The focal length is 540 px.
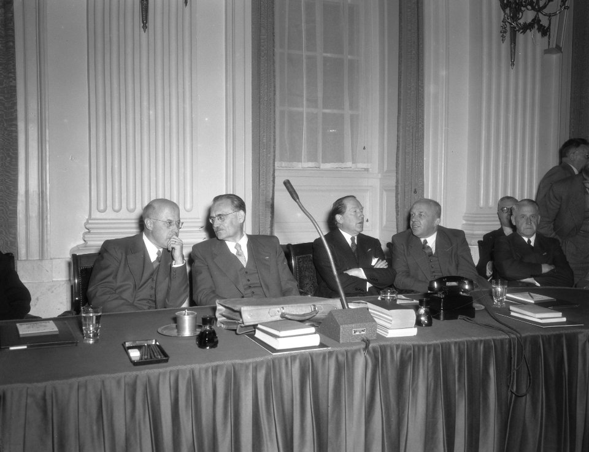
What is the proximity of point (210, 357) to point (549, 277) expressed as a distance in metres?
2.94

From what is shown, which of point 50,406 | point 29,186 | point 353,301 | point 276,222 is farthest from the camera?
point 276,222

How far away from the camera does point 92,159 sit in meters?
4.07

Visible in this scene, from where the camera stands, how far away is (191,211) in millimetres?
4352

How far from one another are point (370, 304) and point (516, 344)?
62 cm

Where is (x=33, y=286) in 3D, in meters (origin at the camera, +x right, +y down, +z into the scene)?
(-1.93, 0.45, 3.99)

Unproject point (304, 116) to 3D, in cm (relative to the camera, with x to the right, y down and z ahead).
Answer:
(9, -107, 525)

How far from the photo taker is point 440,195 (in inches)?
206

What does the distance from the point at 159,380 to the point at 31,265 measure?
2707 millimetres

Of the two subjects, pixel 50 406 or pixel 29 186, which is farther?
pixel 29 186

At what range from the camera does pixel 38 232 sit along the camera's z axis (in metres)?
4.03

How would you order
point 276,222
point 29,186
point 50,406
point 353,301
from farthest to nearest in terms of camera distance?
point 276,222, point 29,186, point 353,301, point 50,406

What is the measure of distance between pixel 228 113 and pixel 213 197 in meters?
0.70

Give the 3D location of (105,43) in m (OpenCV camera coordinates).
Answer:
(-1.43, -1.38, 4.07)

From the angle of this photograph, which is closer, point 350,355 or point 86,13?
point 350,355

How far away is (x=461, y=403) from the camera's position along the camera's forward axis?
2150mm

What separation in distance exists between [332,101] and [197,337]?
12.5ft

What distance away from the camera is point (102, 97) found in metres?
4.08

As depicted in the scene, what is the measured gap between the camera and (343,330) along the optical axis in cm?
205

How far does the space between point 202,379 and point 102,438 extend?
1.16 feet

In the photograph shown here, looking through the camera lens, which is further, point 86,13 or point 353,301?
point 86,13

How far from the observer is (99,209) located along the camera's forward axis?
4094 millimetres

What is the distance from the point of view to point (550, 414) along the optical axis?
225cm
